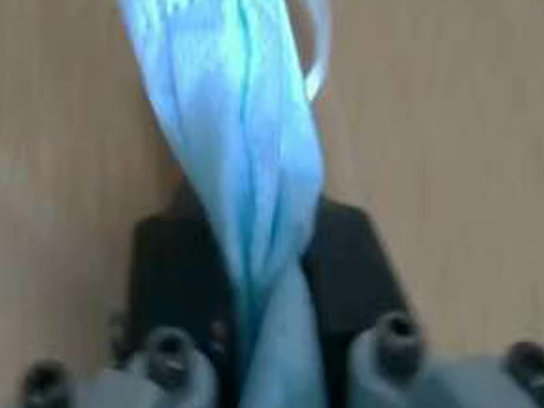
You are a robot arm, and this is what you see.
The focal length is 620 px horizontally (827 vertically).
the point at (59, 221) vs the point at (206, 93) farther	point at (59, 221)
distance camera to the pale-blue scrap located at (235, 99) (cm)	11.5
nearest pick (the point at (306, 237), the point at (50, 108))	point at (306, 237)
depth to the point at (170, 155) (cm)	14.7
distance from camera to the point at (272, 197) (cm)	11.4
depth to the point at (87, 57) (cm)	15.1
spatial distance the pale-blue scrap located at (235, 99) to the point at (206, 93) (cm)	0.5
